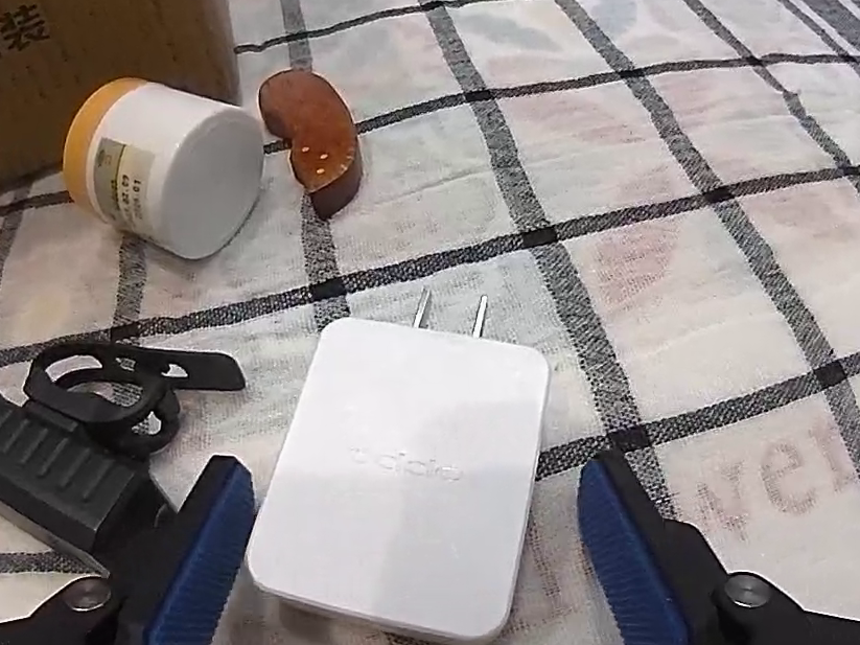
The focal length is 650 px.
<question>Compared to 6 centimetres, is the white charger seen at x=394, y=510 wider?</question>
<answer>no</answer>
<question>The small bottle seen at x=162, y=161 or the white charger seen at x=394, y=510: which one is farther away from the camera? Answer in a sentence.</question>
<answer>Of the small bottle seen at x=162, y=161 and the white charger seen at x=394, y=510, the more distant from the viewpoint is the small bottle.</answer>
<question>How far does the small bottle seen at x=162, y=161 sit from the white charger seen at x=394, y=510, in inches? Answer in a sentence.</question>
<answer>Taking depth into account, the white charger seen at x=394, y=510 and the small bottle seen at x=162, y=161 are 3.6 inches apart.</answer>
